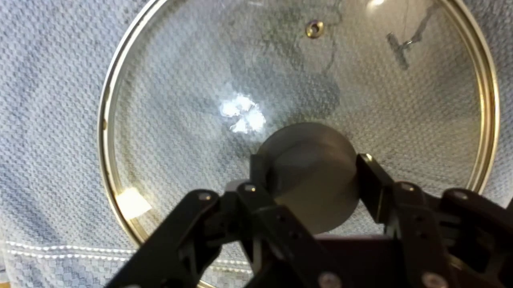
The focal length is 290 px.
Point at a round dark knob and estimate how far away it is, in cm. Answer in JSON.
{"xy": [312, 199], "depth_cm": 15.4}
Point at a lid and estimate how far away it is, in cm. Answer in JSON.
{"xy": [172, 120], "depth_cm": 21.5}
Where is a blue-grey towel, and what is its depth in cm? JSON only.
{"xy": [47, 140], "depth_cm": 22.6}
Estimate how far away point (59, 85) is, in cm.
21.2
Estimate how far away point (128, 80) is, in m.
0.203
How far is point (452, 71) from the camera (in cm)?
19.7
